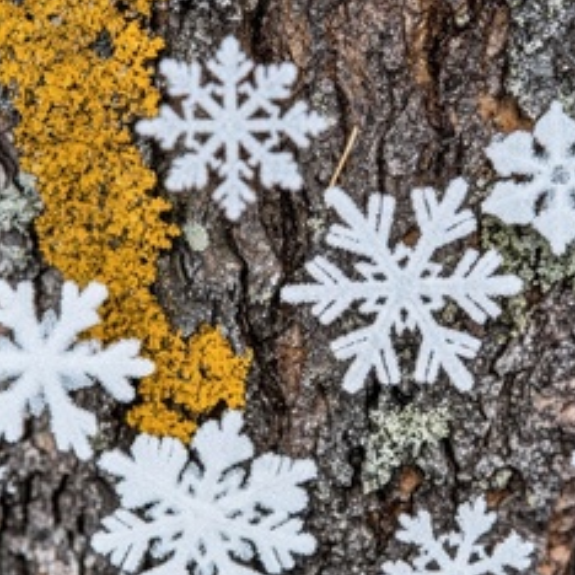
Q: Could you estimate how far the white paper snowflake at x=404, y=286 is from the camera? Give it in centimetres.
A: About 36.8 centimetres
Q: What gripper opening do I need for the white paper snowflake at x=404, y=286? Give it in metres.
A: About 0.053 metres
